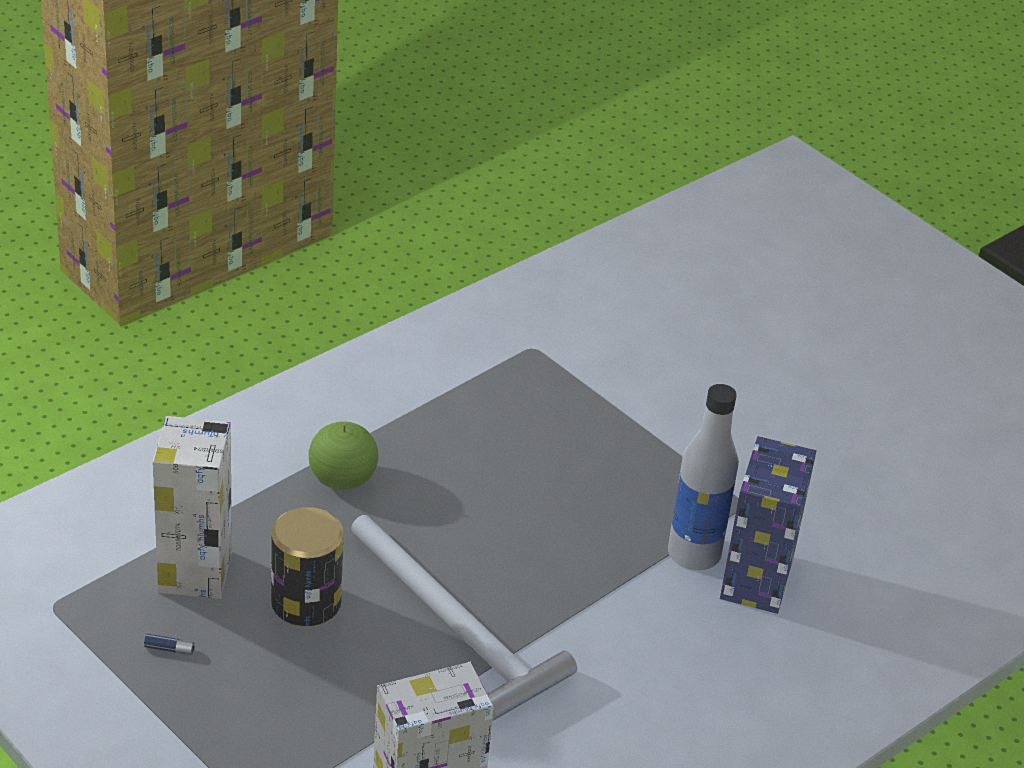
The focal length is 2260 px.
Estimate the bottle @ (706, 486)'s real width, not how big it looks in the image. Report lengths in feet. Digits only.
0.2
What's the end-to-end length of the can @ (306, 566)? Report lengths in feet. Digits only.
0.4
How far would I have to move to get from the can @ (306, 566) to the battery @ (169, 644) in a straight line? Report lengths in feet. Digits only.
0.5
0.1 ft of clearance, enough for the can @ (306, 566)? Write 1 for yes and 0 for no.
0
